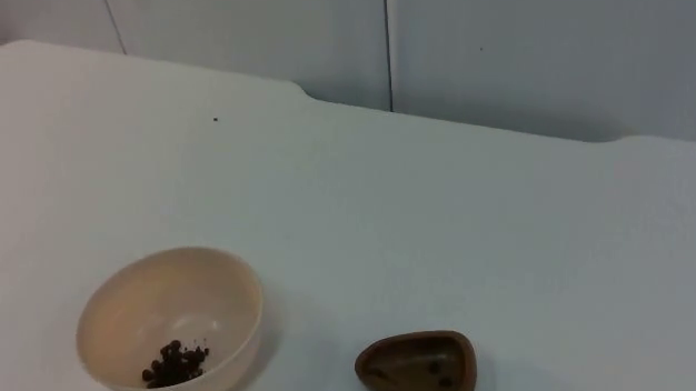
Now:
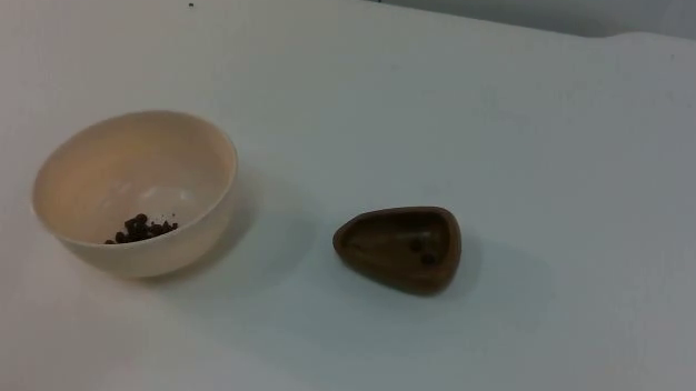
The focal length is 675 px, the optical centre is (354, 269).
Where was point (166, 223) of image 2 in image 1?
[198, 349]
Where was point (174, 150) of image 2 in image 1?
[204, 281]
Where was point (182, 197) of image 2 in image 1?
[213, 323]
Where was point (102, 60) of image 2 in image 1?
[134, 181]
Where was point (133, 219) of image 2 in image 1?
[168, 346]
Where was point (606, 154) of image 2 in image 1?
[611, 266]
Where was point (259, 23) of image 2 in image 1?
[278, 138]
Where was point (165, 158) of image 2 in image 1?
[196, 288]
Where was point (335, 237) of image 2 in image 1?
[356, 363]
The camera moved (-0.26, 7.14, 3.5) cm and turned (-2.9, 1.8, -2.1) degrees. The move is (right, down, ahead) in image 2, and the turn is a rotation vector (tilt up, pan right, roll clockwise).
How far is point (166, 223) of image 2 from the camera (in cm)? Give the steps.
In image 1: (198, 349)
Lens distortion: small
With the camera's turn undone = (198, 349) rotated by (2.9, -1.8, 2.1) degrees = (174, 309)
Disparity in y = 309 - 223 = 86 px
Pixels from centre = 309 - 269 = 40 px
Depth = (focal length · move down - pixels from centre · move ahead) / disparity = (675 · 7.14 - 40 · 3.5) / 86 = (4819.5 - 140) / 86 = 4679.5 / 86 = 54.4 cm
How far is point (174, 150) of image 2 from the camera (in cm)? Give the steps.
In image 1: (204, 281)
Lens distortion: small
With the camera's turn undone = (204, 281) rotated by (2.9, -1.8, 2.1) degrees = (182, 241)
Disparity in y = 241 - 150 = 91 px
Pixels from centre = 241 - 269 = -28 px
Depth = (focal length · move down - pixels from centre · move ahead) / disparity = (675 · 7.14 - (-28) · 3.5) / 91 = (4819.5 - (-98)) / 91 = 4917.5 / 91 = 54.0 cm
